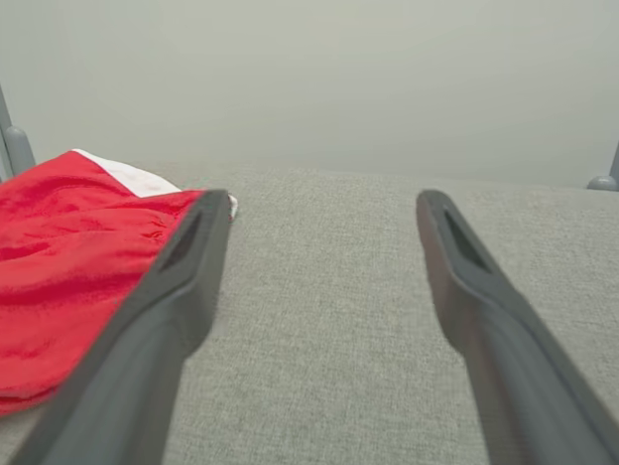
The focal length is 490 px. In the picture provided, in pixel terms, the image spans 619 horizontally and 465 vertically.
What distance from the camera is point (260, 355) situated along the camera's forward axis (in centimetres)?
25.2

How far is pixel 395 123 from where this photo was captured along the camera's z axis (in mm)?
686

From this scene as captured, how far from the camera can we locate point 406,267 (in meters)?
0.30

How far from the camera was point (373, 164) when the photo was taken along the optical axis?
2.385 feet

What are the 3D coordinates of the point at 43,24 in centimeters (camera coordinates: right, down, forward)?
(-41.2, -31.9, 73.0)

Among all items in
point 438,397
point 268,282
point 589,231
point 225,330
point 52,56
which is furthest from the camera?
point 52,56

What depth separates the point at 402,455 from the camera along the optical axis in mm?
206

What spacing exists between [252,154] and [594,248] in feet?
1.80

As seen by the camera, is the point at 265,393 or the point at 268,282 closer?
the point at 265,393

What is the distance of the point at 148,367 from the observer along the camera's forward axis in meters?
0.07

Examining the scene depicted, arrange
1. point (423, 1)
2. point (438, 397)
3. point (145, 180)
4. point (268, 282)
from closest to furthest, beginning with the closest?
point (438, 397) → point (268, 282) → point (145, 180) → point (423, 1)

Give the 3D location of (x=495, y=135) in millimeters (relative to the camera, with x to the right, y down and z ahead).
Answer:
(262, -135, 659)

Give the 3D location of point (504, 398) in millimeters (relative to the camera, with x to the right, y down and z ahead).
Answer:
(26, 22, 65)

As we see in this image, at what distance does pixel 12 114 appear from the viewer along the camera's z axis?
0.84 meters

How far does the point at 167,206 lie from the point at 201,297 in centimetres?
28.3

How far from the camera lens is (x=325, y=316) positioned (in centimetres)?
27.2

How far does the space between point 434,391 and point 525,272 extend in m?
0.11

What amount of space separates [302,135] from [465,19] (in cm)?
28.7

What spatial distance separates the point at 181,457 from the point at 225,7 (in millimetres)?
598

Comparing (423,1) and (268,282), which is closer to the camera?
(268,282)

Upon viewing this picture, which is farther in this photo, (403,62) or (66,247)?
(403,62)

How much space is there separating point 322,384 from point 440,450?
59 millimetres

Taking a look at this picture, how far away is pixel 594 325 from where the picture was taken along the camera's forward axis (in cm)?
25.5
